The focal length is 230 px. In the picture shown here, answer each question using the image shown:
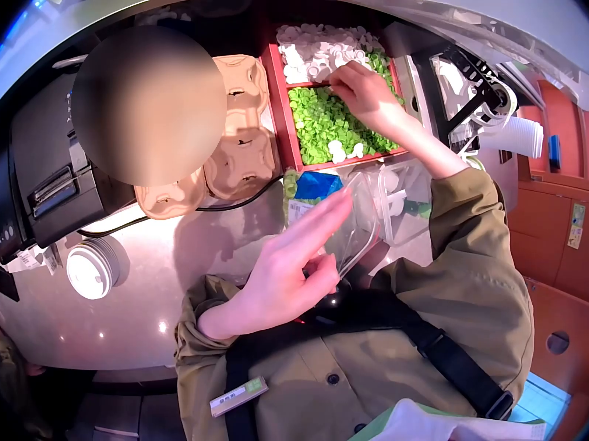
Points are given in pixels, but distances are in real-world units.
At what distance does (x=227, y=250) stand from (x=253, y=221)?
62 mm

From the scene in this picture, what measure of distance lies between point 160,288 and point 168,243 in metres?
0.080

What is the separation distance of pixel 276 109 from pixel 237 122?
2.55 inches

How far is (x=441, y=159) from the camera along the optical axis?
0.233m

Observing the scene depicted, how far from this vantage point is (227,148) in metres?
0.257

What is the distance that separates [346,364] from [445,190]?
25.1 cm

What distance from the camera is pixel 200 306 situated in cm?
29.5

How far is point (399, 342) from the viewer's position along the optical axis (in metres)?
0.189

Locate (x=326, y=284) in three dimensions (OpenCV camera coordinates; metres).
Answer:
(0.025, 0.050, 0.174)

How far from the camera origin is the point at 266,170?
0.926 feet

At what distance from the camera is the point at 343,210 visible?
0.175m

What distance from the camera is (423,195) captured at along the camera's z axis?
368mm

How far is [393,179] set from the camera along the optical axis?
1.247ft

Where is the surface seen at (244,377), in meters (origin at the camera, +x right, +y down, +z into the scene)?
(-0.058, 0.175, 0.206)

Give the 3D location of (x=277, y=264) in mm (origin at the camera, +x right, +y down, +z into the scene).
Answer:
(-12, 31, 159)

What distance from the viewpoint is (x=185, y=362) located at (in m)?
0.256

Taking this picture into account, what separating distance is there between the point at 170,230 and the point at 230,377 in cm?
22.2
